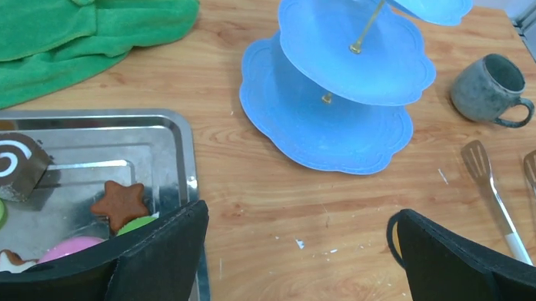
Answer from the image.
Should the operator aim the camera further right or left to frame the sweets in the middle?

Left.

To centre the sweets in the shot, which way should the camera pan, right or left?

Left.

